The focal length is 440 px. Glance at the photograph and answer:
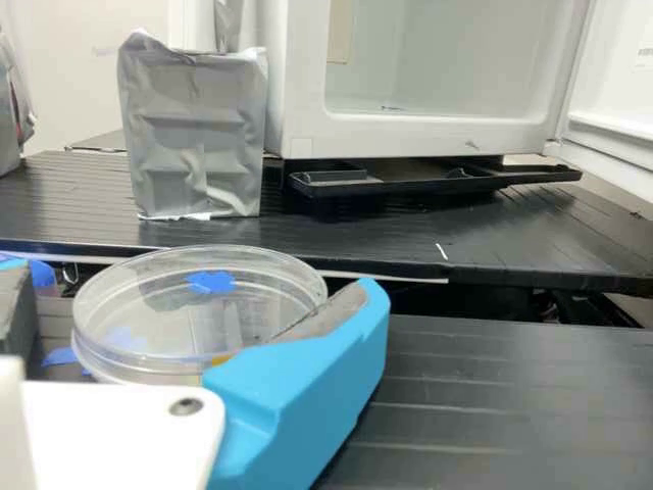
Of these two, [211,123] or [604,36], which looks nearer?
[211,123]

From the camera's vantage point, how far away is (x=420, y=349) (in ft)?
0.58

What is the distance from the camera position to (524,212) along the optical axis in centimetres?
39.2

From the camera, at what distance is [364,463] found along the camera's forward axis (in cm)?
12.5

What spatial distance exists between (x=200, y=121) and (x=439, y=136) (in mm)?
217

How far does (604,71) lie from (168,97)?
1.179 feet

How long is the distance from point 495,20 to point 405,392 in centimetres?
50.2

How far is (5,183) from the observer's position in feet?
1.26

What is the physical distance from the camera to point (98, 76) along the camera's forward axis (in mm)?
963

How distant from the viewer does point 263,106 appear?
1.024ft

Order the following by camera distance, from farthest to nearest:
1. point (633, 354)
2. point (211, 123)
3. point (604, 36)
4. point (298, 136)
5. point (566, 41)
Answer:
point (566, 41) > point (604, 36) > point (298, 136) > point (211, 123) > point (633, 354)

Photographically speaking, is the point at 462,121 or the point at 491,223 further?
the point at 462,121

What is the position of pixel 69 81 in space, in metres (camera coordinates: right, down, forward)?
(-0.558, -0.351, 0.964)

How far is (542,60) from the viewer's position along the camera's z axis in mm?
466

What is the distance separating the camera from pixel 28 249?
275mm

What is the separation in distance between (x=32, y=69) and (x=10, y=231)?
2.865 ft

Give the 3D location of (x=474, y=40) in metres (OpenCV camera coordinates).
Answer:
(0.175, -0.248, 0.544)
